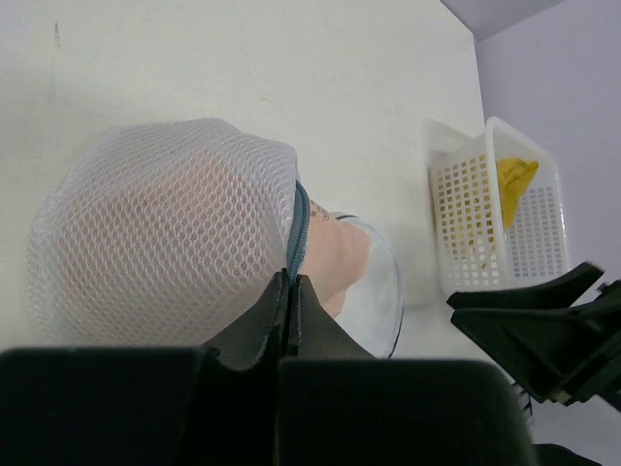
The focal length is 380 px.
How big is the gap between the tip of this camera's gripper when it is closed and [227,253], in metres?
0.039

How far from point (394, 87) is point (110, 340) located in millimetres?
470

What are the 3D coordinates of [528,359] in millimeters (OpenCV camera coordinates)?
(156, 88, 267)

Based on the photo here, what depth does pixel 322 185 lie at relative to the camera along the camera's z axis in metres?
0.392

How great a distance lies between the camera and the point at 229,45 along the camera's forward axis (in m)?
0.329

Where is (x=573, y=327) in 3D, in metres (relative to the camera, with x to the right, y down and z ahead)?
(0.180, 0.063, 0.255)

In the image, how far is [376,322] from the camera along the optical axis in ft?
1.403

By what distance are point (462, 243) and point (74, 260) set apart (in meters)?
0.444

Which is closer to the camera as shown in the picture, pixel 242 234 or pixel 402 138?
pixel 242 234

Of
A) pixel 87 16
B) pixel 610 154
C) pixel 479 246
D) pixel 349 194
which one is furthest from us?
pixel 610 154

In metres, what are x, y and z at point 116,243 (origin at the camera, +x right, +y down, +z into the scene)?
(-0.098, 0.004, 0.193)

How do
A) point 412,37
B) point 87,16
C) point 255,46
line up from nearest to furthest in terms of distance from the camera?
point 87,16, point 255,46, point 412,37

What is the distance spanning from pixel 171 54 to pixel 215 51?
4.3 centimetres

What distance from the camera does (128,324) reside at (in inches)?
7.45

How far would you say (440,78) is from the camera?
0.631 m

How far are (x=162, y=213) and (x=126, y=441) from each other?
169 millimetres

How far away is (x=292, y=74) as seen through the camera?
38.1 centimetres

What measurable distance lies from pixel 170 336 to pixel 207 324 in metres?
0.022

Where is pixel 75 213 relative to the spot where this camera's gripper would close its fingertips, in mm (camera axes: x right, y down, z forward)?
(-120, -30, 54)

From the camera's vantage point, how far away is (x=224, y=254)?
0.172 m

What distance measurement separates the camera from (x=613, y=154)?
649 millimetres

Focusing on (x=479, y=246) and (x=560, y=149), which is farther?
(x=560, y=149)

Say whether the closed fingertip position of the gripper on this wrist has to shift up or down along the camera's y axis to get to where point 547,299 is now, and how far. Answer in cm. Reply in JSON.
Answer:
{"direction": "down", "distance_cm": 3.5}

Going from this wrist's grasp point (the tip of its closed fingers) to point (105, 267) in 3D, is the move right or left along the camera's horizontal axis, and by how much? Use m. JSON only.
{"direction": "left", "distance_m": 0.099}

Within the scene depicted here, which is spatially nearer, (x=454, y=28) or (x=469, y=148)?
(x=469, y=148)

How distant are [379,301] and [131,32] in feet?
1.135

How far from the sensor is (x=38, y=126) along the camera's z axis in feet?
0.729
